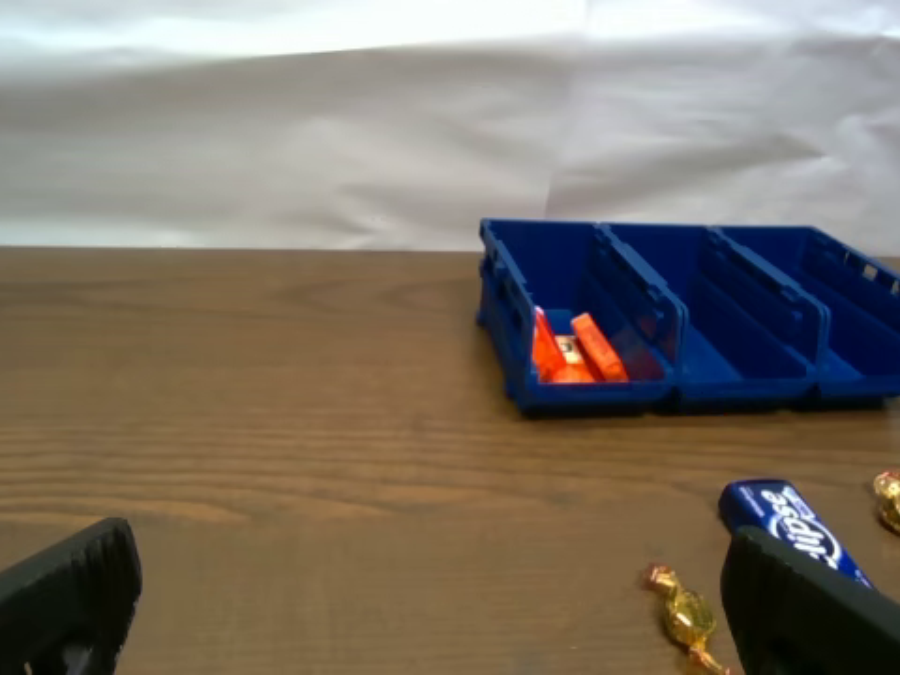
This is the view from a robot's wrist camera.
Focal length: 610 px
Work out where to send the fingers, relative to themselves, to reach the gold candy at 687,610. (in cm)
right 11.4 / down 15.9 / forward 12.8
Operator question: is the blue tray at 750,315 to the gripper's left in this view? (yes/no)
no
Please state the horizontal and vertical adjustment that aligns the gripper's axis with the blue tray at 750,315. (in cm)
right 22.5 / down 11.2
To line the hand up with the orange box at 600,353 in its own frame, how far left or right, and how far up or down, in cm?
right 10.6 / down 12.3
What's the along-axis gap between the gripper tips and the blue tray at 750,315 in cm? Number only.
35.6
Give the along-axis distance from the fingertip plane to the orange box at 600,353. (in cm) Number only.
30.8
